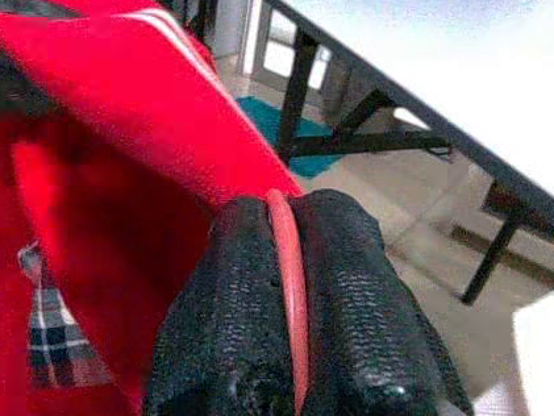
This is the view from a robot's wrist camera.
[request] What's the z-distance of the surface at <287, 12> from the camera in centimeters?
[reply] 65.3 centimeters
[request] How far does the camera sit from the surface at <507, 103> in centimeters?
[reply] 45.7 centimeters
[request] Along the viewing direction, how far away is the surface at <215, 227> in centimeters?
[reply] 8.1 centimeters
